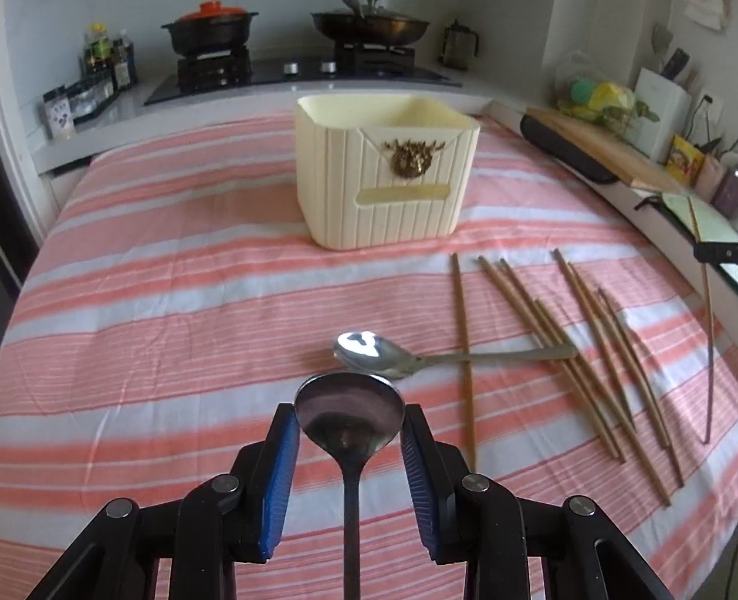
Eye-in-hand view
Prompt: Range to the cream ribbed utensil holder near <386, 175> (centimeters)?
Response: 30.6 cm.

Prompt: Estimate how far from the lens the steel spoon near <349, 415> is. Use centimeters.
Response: 11.6 cm.

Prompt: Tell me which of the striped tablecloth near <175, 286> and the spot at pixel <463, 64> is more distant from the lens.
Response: The spot at pixel <463, 64>.

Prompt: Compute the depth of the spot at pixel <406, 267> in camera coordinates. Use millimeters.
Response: 340 mm.

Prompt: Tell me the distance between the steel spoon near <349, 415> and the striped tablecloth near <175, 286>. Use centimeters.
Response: 25.2 cm.

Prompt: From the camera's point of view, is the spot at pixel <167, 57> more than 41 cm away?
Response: Yep.

